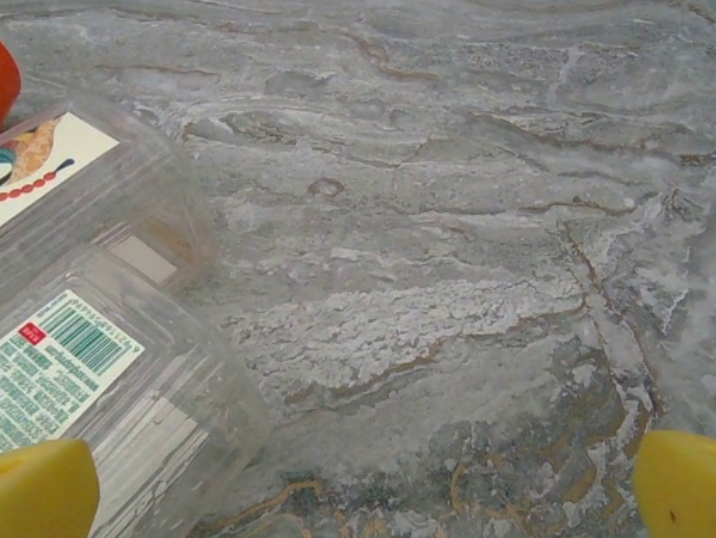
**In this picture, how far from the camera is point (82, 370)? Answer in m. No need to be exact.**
Around 0.11 meters.

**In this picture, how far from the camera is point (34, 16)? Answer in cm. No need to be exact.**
Around 32 centimeters.

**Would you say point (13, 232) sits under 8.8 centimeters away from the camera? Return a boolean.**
False

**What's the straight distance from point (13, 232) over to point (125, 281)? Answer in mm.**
Around 40 millimeters.

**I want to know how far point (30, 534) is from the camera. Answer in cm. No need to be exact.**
Around 8 centimeters.

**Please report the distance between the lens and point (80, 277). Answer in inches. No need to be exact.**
Around 5 inches.

